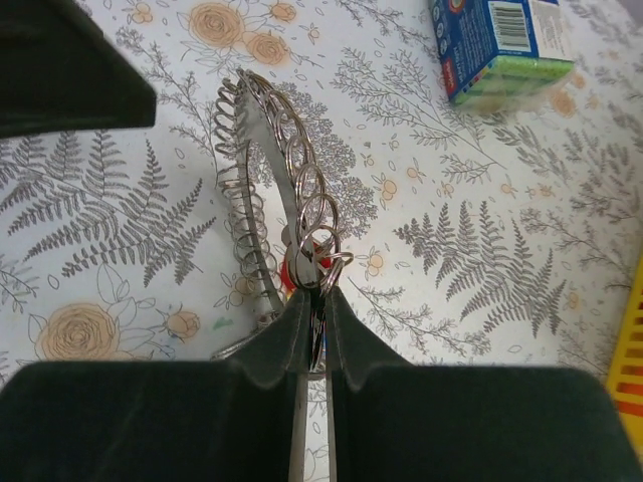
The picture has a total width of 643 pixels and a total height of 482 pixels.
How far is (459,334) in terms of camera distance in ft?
0.950

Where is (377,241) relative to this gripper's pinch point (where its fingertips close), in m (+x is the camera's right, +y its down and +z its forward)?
(0.042, -0.022, 0.140)

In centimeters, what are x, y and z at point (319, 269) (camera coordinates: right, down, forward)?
(-0.1, 0.8, 12.9)

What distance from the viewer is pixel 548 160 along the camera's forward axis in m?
0.354

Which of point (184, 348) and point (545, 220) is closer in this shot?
point (184, 348)

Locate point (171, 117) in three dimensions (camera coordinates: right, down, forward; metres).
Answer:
(-0.103, -0.087, 0.268)

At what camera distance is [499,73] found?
290 mm

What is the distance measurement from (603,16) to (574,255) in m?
0.285

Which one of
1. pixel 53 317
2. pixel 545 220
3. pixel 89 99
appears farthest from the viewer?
pixel 545 220

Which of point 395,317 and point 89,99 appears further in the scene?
point 395,317

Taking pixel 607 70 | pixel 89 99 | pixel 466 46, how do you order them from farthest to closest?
1. pixel 607 70
2. pixel 466 46
3. pixel 89 99

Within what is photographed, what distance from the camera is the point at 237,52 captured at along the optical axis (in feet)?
0.963

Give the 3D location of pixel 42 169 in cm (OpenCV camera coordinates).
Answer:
(-17.1, -4.7, 23.9)

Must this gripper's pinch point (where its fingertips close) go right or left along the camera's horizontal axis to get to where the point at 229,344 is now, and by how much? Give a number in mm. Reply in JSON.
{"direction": "left", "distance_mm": 56}

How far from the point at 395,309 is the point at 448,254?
0.208ft

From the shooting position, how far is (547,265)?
12.84 inches

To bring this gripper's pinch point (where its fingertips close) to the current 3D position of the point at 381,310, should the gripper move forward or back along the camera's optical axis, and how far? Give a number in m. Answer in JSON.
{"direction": "forward", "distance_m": 0.128}

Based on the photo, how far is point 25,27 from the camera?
0.293 feet

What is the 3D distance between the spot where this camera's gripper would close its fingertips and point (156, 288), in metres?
0.136

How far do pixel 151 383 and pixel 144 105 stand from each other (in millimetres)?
108

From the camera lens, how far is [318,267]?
5.07 inches

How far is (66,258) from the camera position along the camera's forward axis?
0.759ft

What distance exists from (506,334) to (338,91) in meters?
0.229

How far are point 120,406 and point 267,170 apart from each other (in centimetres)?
25.7

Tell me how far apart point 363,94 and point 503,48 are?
0.346ft

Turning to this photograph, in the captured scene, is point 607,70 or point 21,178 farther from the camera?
point 607,70

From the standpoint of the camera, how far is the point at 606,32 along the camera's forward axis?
0.420 metres
